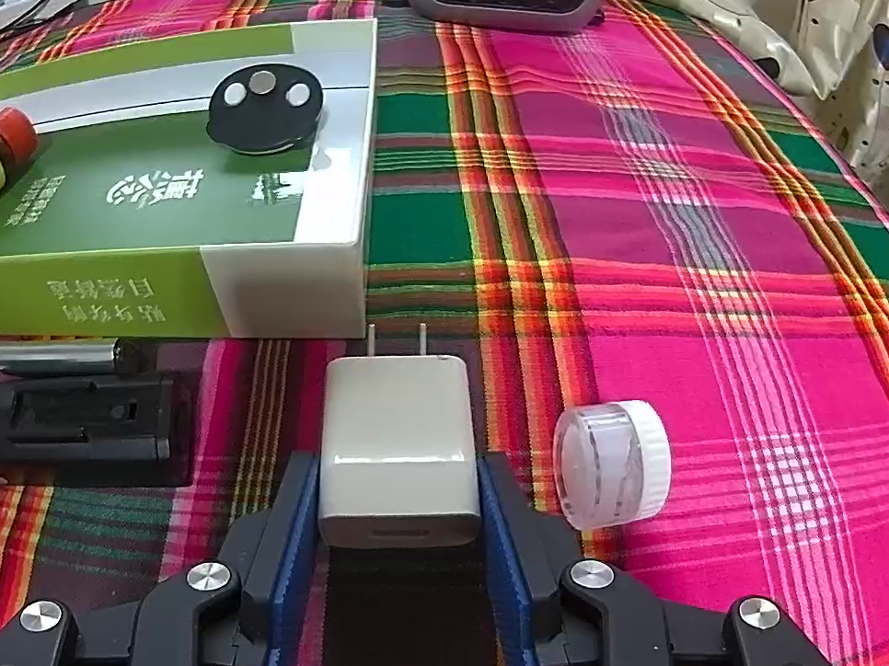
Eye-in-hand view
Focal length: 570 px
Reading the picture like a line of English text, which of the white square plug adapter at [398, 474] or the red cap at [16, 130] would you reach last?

the white square plug adapter

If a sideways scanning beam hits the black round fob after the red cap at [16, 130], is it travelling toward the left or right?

right

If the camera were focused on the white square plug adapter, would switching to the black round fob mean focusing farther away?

yes

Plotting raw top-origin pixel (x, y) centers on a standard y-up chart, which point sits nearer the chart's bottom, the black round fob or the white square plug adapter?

the black round fob

